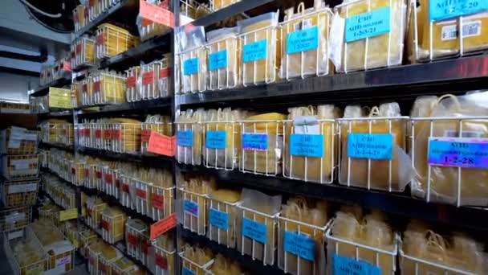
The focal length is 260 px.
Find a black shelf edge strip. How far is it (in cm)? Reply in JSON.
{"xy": [129, 108], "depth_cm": 122.5}
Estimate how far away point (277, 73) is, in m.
0.72
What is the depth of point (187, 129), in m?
0.92
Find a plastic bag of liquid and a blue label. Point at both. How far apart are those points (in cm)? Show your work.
Plastic bag of liquid: at (382, 152), depth ≈ 54.7 cm
Blue label: at (370, 145), depth ≈ 56.0 cm
Offset across the image ≈ 2.3 cm
Depth offset = 56.0 - 54.7 = 1.3 cm
Distance = √(offset across the image² + depth offset²) = √(2.3² + 1.3²) = 2.6 cm
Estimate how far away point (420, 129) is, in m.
0.53
